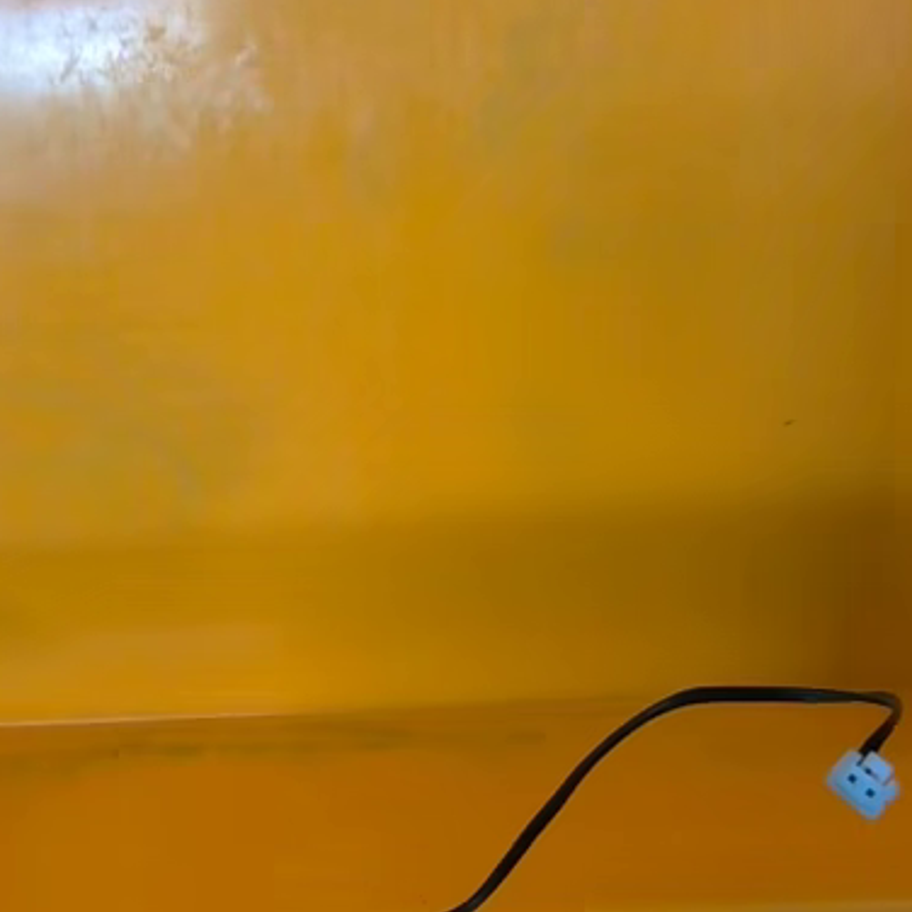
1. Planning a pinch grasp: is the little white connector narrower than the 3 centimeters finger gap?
Yep.
